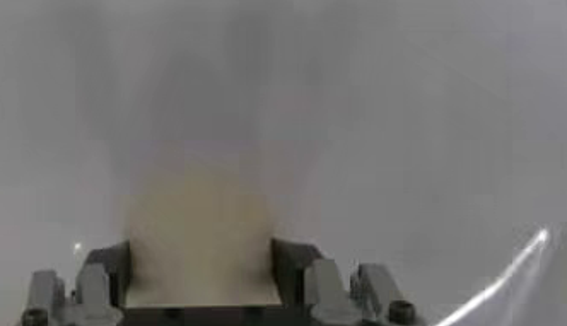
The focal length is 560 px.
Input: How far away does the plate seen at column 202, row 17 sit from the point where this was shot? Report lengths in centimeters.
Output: It's 25.0 centimeters away.
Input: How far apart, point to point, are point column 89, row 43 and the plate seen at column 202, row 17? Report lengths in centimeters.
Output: Roughly 5.2 centimeters in a straight line.
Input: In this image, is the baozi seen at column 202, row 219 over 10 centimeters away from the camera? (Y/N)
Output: Y
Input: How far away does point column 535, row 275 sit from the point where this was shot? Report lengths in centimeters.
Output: About 28.8 centimeters from the camera.
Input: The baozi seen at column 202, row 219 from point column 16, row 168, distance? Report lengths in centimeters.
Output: About 8.5 centimeters apart.
